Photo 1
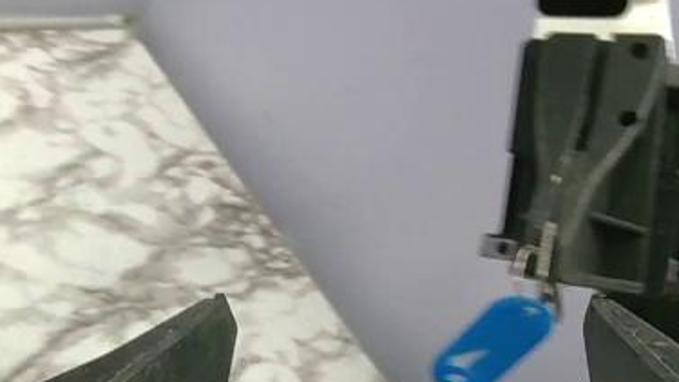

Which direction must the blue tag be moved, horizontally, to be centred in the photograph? Left.
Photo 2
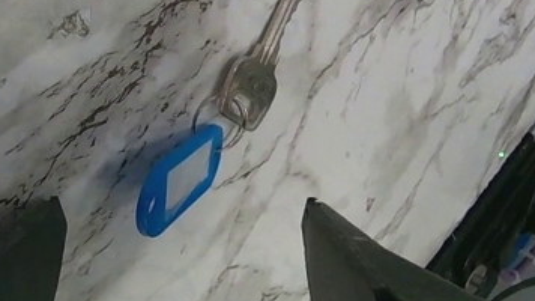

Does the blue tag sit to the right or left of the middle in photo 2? Left.
